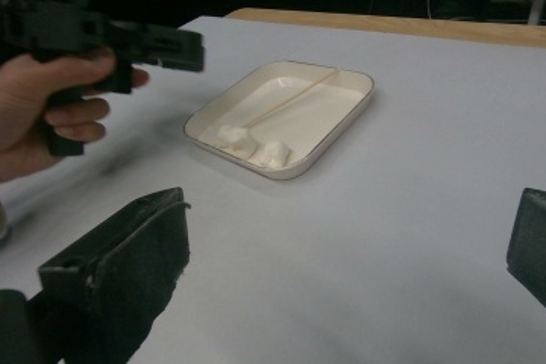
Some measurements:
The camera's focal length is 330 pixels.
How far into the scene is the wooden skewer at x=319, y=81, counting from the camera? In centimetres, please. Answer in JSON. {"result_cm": 35.7}
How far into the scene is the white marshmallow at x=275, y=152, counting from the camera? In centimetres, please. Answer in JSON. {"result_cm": 27.0}
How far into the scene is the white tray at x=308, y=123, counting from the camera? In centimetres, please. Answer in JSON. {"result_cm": 31.3}
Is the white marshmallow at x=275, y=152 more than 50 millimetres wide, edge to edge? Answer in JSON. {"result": false}
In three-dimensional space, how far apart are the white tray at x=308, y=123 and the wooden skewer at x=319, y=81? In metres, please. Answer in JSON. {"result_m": 0.071}
